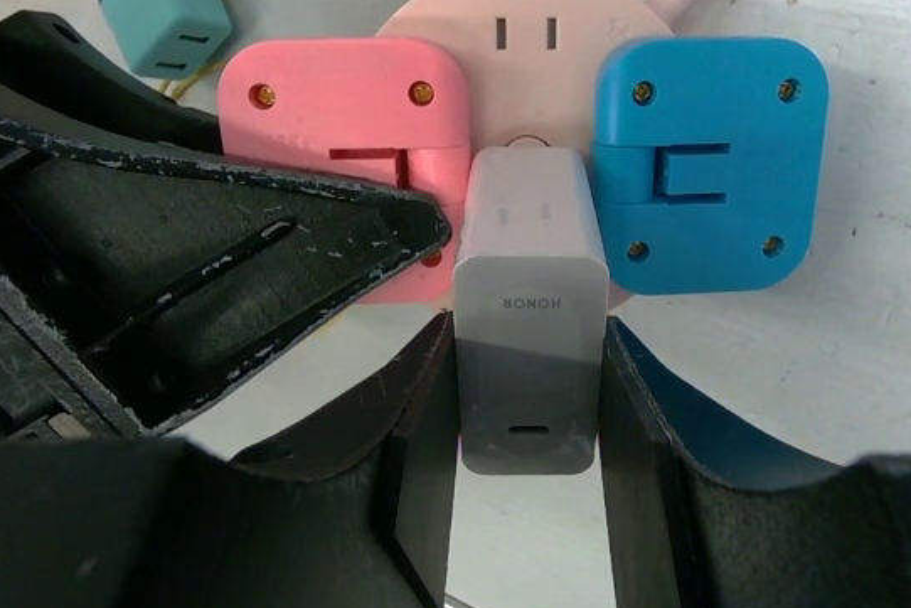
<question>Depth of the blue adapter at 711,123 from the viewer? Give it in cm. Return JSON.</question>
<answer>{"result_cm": 16}</answer>
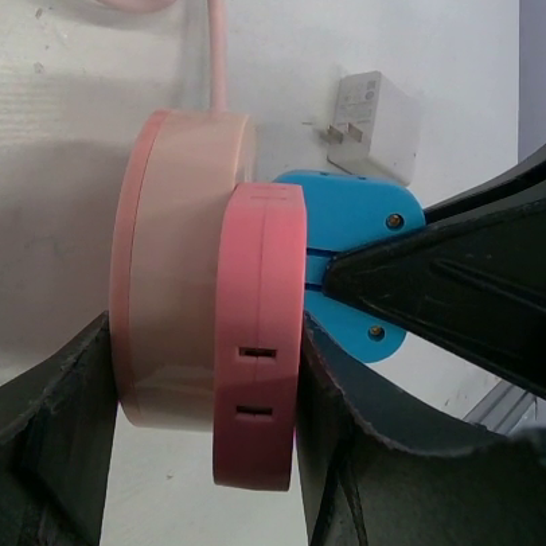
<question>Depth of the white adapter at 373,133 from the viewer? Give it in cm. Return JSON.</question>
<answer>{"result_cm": 30}</answer>
